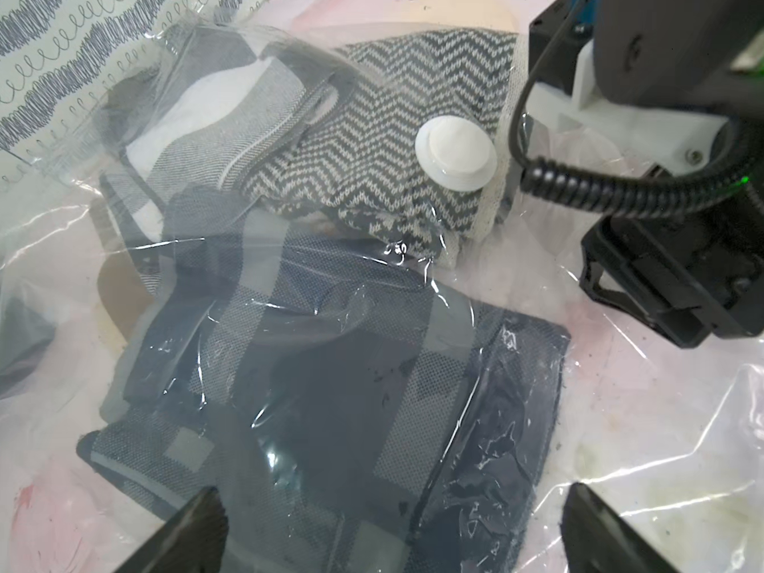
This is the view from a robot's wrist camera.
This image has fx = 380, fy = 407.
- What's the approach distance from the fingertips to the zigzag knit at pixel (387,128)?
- 23.4 cm or so.
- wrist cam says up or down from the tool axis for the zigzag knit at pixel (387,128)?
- The answer is up.
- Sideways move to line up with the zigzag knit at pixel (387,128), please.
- 0.5 cm to the left or so.
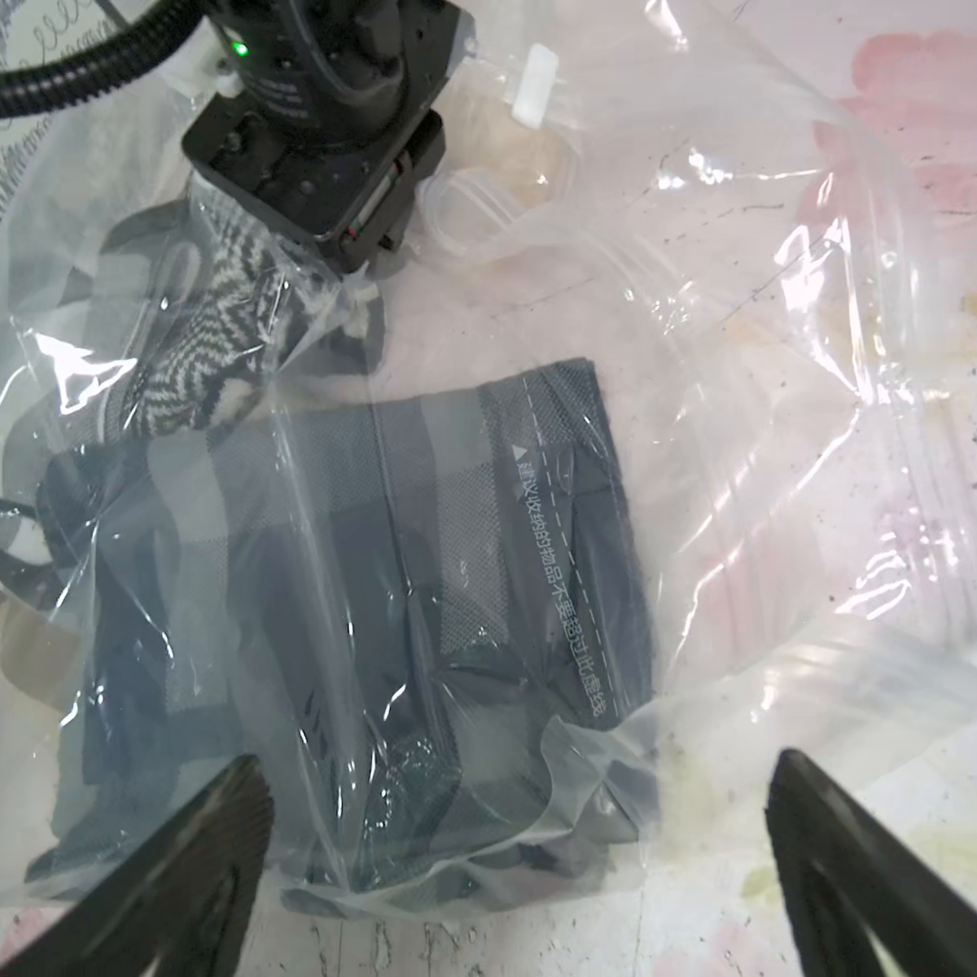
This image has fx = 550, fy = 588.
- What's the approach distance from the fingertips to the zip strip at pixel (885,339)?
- 16.5 cm or so.
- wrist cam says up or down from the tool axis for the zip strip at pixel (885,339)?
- The answer is up.
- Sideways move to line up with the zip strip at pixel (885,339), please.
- 15.2 cm to the right or so.
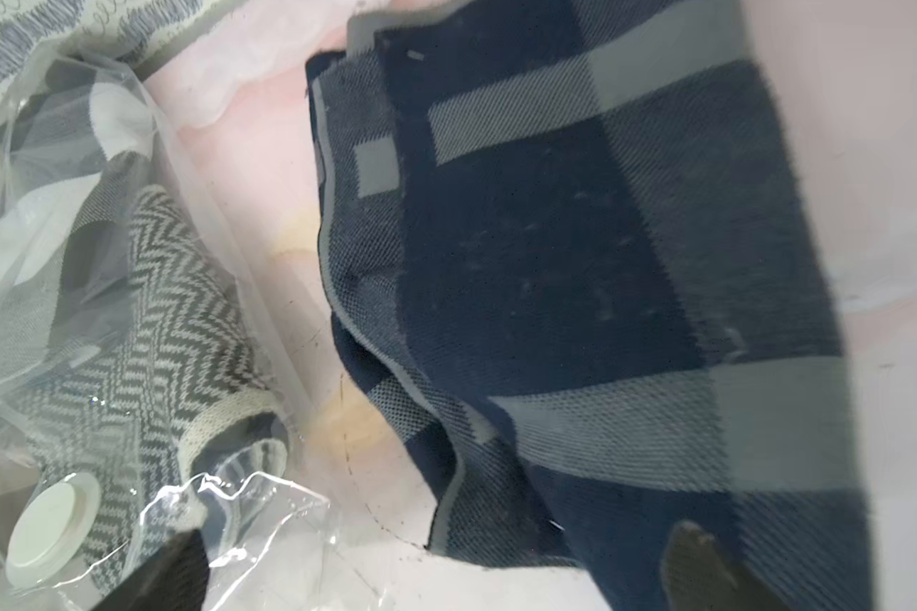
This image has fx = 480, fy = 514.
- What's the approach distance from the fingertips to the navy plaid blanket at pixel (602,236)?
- 11.8 cm or so.
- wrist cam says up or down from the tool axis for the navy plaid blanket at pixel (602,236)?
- The answer is up.
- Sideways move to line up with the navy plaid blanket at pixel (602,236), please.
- 6.8 cm to the right or so.
